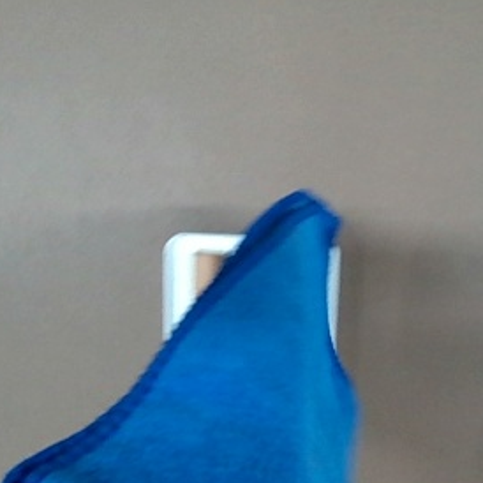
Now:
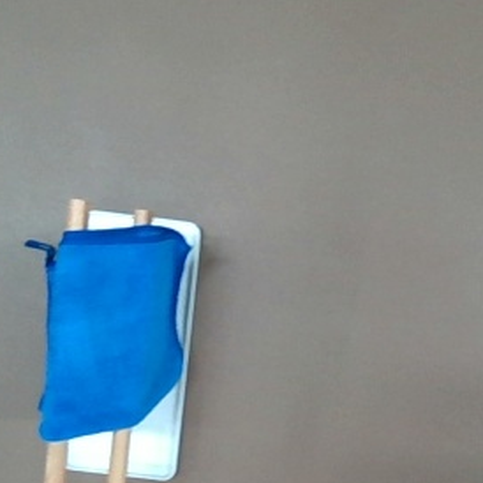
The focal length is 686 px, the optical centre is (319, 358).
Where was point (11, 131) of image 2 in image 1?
[44, 121]
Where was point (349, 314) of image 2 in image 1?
out of view
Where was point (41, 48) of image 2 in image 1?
out of view
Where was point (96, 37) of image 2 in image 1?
out of view
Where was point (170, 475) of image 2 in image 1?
out of view
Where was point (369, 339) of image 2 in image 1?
out of view
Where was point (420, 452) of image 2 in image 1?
out of view
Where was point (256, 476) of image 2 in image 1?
out of view
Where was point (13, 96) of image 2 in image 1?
[41, 66]
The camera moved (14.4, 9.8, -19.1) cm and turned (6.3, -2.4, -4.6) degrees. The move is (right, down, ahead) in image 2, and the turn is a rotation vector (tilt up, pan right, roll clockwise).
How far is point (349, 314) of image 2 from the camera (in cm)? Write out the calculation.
Match in image 1: out of view, so can't triangulate
Estimated depth ≈ 64.1 cm
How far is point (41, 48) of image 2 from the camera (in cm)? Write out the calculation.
Match in image 1: out of view, so can't triangulate
Estimated depth ≈ 61.2 cm
